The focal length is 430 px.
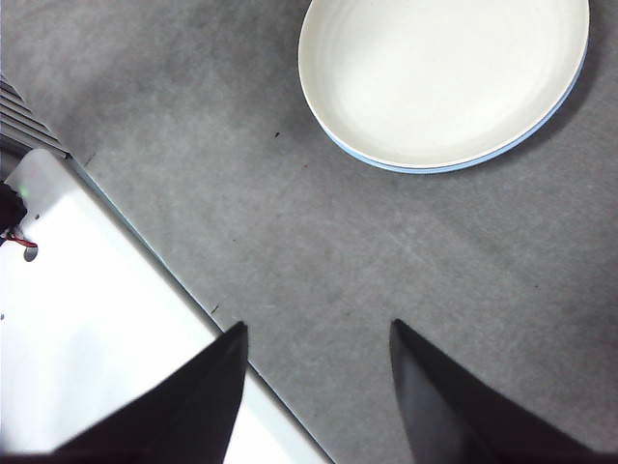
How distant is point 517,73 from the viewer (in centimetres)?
30.9

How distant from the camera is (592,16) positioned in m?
0.314

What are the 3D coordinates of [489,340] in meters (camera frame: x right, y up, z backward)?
(0.112, -0.071, -0.284)

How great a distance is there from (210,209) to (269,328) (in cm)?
11.9

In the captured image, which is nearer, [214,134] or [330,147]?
[330,147]

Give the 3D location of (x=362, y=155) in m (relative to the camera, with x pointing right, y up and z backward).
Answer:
(0.034, 0.056, -0.321)

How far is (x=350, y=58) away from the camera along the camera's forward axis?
36.3 centimetres

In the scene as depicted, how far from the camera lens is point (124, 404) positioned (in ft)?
1.187

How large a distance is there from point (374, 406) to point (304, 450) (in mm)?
59

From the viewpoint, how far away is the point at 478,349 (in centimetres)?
28.5

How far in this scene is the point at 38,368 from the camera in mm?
401

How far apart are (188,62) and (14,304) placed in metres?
0.295

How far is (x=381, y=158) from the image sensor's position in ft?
1.044

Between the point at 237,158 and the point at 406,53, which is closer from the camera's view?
the point at 406,53

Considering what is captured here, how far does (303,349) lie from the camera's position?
32.4cm

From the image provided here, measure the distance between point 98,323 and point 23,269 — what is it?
0.119 metres

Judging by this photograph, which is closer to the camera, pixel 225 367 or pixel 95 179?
pixel 225 367

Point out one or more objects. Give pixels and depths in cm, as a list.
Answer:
- white plate [439,78]: 33.1 cm
